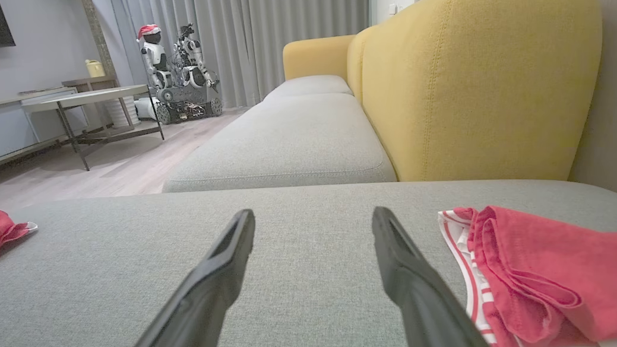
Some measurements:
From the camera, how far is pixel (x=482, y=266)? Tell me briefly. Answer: Around 23.8 cm.
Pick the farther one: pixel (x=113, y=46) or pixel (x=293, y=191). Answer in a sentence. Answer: I think pixel (x=113, y=46).
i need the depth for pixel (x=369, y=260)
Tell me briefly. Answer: Roughly 27.9 cm from the viewpoint.
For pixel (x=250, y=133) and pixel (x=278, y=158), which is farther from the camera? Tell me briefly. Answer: Farther: pixel (x=250, y=133)
